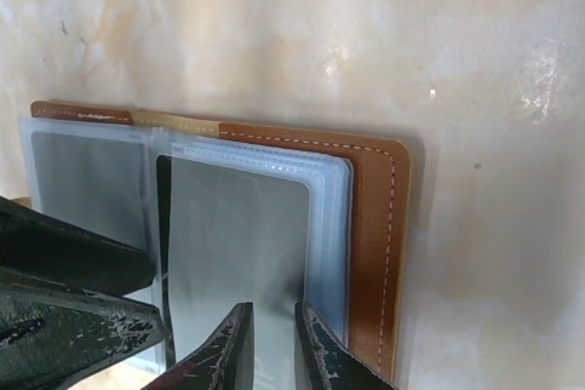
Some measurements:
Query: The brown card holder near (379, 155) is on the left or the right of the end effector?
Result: right
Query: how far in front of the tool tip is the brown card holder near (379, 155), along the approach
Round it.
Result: approximately 2 centimeters
